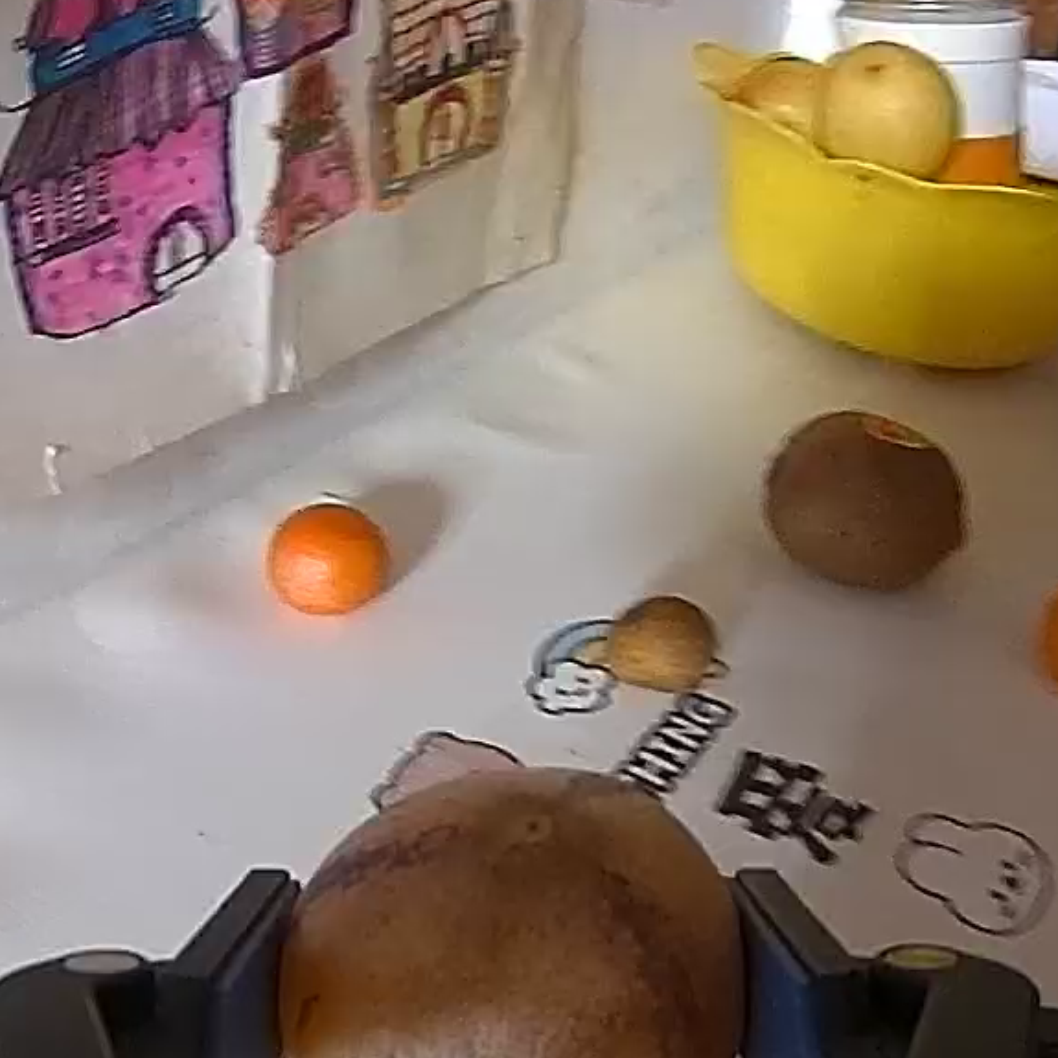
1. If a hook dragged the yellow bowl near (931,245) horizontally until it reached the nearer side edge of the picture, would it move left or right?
right
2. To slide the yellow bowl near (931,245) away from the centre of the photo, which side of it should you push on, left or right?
left
